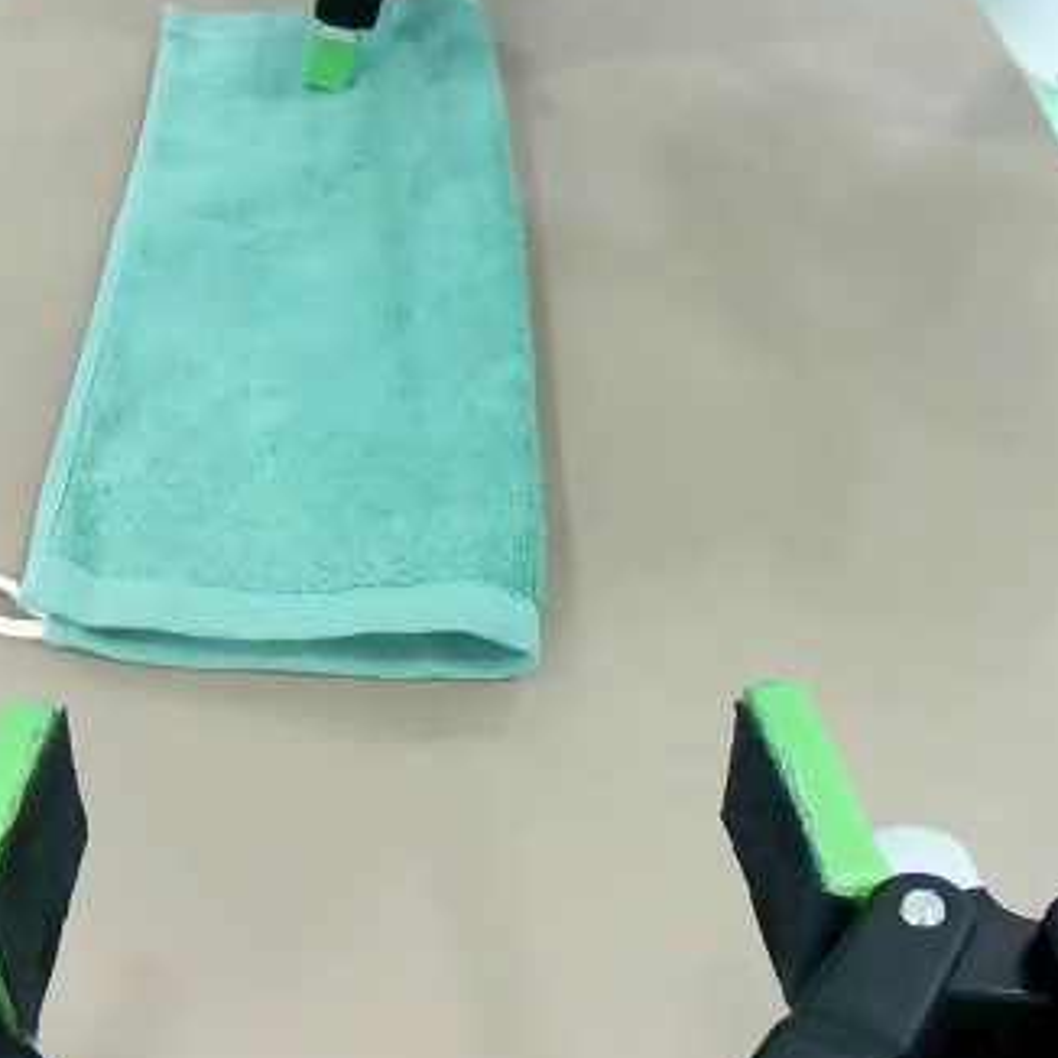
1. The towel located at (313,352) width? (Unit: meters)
The true width of the towel located at (313,352) is 0.171 m.
